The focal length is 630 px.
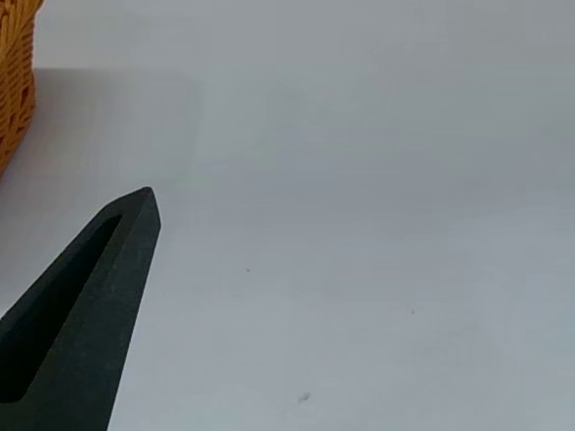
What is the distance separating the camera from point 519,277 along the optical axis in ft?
0.954

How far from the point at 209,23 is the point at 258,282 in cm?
23.9

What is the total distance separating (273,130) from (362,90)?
0.066m

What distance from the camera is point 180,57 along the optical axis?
0.434 metres

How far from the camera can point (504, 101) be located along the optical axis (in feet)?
1.254

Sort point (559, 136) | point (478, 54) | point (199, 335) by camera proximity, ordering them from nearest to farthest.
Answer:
point (199, 335) < point (559, 136) < point (478, 54)

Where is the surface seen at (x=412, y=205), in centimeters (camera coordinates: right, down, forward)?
(6.6, -0.5, 32.7)

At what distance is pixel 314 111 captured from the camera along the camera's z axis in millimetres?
386

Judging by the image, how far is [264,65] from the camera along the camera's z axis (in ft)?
1.385

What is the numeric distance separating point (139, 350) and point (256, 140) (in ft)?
0.477

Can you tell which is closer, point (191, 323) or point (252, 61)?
point (191, 323)

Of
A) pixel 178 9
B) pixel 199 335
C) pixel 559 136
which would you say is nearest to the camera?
pixel 199 335

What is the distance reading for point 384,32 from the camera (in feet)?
1.454

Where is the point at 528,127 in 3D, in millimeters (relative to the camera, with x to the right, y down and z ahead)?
(143, -52, 365)

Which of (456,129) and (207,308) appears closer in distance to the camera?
(207,308)

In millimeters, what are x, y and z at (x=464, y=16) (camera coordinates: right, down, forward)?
(129, -145, 453)

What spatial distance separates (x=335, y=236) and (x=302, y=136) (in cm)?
8.1

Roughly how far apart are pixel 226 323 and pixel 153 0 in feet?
0.998

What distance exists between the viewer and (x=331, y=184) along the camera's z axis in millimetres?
341

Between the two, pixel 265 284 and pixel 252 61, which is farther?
pixel 252 61

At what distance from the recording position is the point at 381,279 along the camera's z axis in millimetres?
295

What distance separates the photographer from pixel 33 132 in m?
0.388

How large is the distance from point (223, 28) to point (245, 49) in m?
0.032
